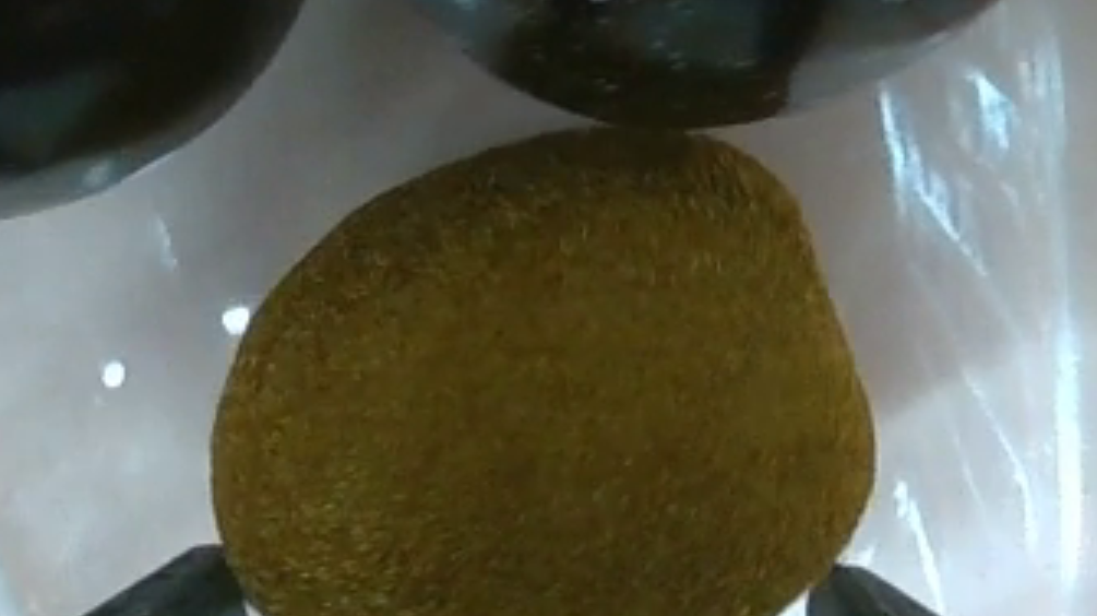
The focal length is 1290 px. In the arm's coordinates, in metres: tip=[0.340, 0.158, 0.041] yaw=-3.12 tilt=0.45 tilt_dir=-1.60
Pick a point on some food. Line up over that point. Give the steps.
Food: pixel (545, 437)
Where the gripper would land: (521, 580)
Offset right in the picture ≈ 0.002 m
Offset up in the picture ≈ 0.026 m
Picture right, in the arm's axes = (cos(yaw), sin(yaw)) = (cos(-3.12), sin(-3.12)) = (-1.000, -0.022)
Picture up, in the arm's axes = (-sin(yaw), cos(yaw)) = (0.022, -1.000)
Move = offset right × picture right + offset up × picture up = 0.002 × (-1.000, -0.022) + 0.026 × (0.022, -1.000) = (-0.001, -0.026) m
Goal = tip + move = (0.340, 0.158) + (-0.001, -0.026) = (0.339, 0.132) m
Length of the move = √((-0.001)² + (-0.026)²) = 0.026 m
Lined up before moving (within 0.02 m)? 0.026 ≥ 0.02, so no
